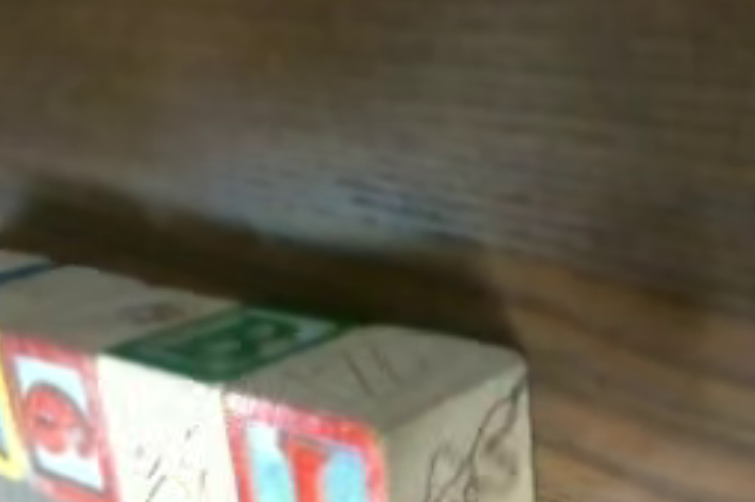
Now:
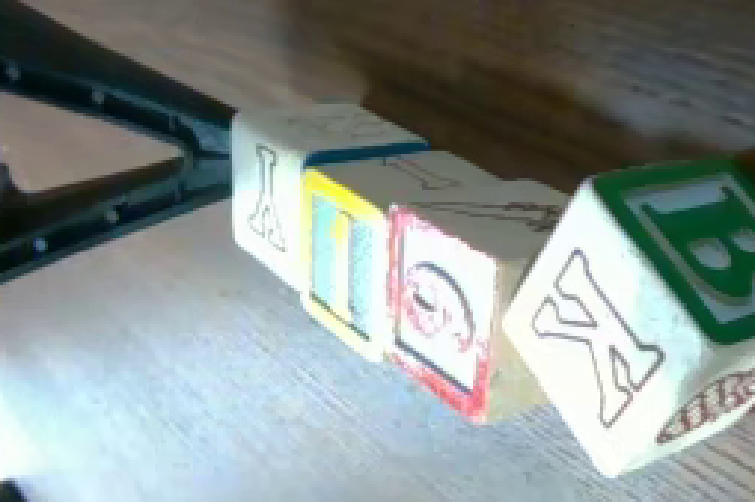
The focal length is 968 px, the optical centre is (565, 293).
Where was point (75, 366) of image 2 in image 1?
out of view
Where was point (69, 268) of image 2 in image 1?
out of view
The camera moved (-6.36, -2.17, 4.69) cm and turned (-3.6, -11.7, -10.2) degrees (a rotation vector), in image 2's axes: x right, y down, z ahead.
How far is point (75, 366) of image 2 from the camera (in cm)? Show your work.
In image 1: out of view, so can't triangulate
Depth: about 45.3 cm
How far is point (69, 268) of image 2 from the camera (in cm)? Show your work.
In image 1: out of view, so can't triangulate
Depth: about 42.9 cm
